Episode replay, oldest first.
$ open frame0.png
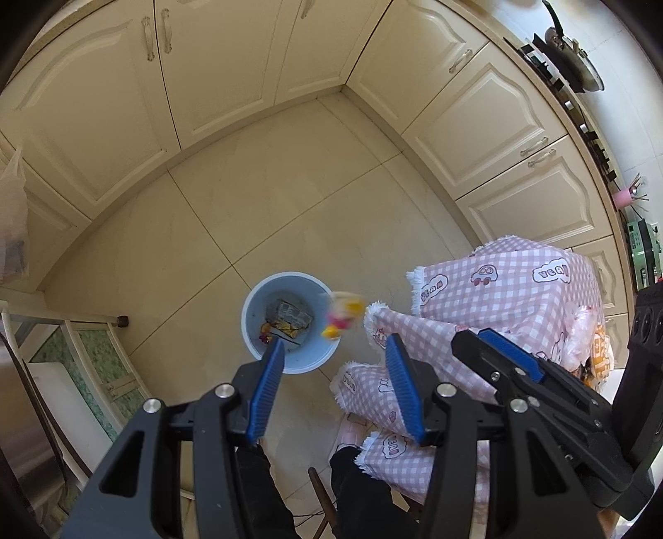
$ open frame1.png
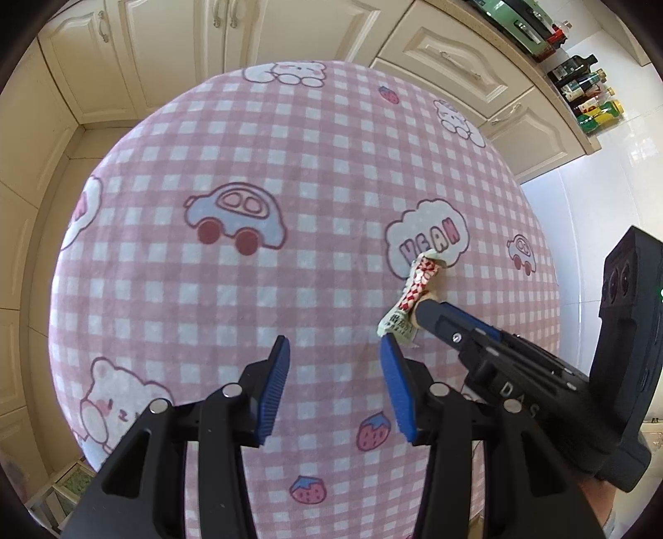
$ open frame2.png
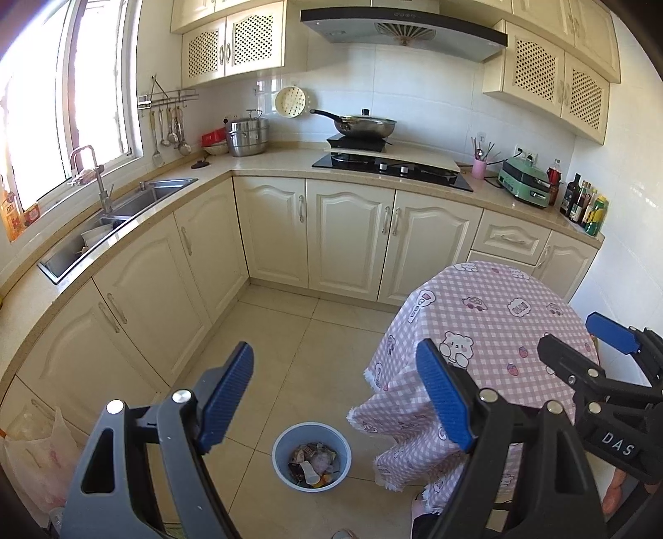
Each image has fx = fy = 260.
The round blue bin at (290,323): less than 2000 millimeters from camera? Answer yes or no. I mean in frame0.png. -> Yes.
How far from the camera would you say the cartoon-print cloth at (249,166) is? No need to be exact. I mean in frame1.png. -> 155 millimeters.
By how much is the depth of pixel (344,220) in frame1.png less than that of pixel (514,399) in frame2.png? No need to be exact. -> 175 millimeters.
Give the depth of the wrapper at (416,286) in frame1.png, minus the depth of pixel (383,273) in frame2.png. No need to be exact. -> -1126 millimeters.
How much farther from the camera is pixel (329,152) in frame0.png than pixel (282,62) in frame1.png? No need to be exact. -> 829 millimeters.
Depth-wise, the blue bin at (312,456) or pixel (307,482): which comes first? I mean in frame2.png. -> Pixel (307,482).
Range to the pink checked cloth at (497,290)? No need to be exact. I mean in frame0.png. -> 378 millimeters.
